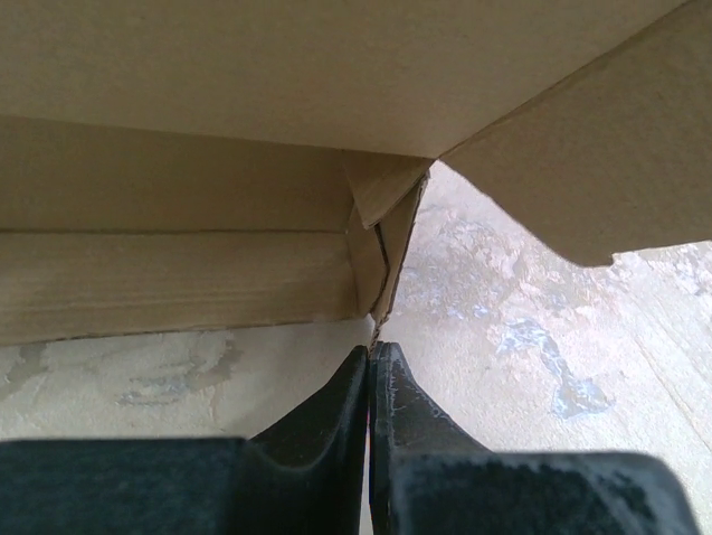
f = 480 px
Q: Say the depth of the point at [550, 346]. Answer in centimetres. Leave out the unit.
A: 22.7
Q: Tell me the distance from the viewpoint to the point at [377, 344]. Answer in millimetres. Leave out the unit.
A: 202
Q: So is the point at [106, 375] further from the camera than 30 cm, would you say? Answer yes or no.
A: No
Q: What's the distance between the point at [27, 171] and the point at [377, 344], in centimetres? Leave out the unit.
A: 13.7
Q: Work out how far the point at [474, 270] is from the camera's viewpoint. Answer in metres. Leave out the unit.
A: 0.255
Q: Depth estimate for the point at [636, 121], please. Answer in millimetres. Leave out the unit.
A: 82
